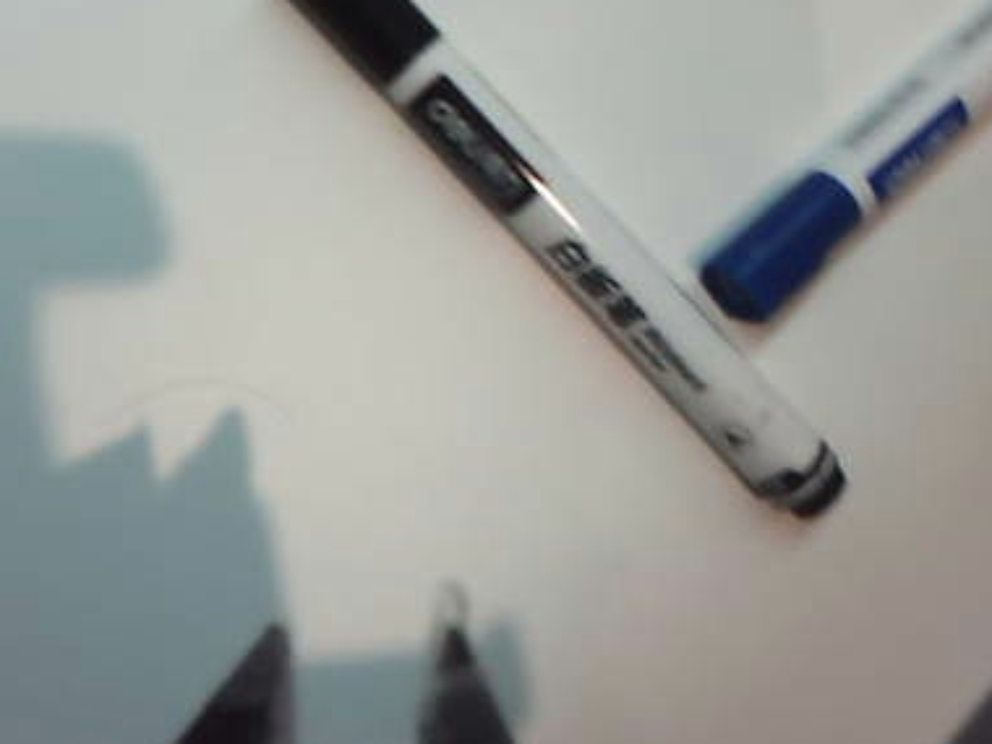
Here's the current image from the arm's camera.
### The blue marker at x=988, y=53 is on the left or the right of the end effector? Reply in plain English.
The lateral correction needed for the blue marker at x=988, y=53 is to the right.

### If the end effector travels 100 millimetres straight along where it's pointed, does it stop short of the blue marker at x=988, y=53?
Yes

